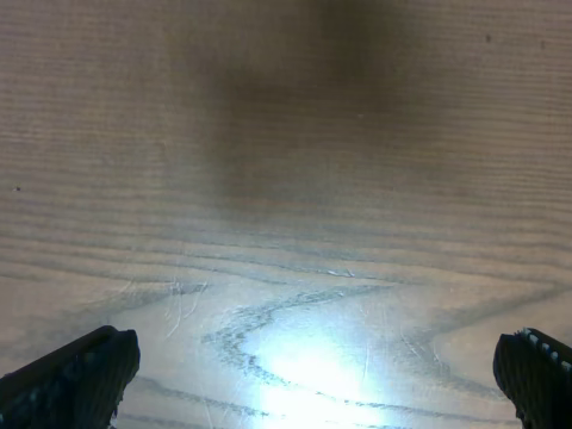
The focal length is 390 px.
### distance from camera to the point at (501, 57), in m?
roughly 0.219 m

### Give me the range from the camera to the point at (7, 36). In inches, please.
roughly 8.9 in

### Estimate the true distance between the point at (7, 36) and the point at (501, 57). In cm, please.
roughly 28.2 cm

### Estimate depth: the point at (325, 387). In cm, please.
roughly 23.4 cm

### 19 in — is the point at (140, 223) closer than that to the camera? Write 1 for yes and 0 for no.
1

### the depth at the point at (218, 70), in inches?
roughly 8.8 in

